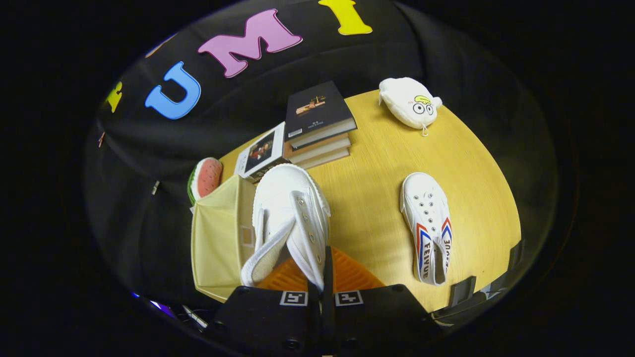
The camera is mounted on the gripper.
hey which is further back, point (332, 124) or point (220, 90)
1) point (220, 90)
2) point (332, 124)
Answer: 1)
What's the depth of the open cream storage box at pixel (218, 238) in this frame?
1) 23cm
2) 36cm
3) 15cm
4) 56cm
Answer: 2)
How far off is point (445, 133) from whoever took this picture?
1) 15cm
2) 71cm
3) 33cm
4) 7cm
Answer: 3)
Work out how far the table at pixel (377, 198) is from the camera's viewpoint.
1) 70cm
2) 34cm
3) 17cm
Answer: 2)
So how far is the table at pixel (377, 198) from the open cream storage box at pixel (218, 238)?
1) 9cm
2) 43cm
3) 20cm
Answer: 2)
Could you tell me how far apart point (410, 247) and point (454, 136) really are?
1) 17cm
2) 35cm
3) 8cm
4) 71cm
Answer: 2)
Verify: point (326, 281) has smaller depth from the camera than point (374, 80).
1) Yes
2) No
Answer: 1)
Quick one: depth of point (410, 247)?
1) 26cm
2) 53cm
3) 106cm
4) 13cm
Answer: 1)
